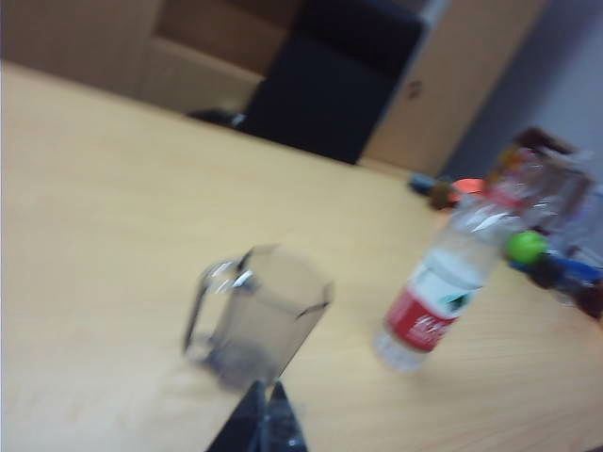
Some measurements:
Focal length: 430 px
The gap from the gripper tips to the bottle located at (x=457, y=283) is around 36.7 centimetres.
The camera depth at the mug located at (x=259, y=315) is 32.5 centimetres.
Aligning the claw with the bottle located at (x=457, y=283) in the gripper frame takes 15.4 centimetres to the right and 17.7 centimetres down.
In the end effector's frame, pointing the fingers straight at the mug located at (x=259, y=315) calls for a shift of 3.1 centimetres to the left and 13.8 centimetres down.
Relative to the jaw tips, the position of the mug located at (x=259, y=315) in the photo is higher.
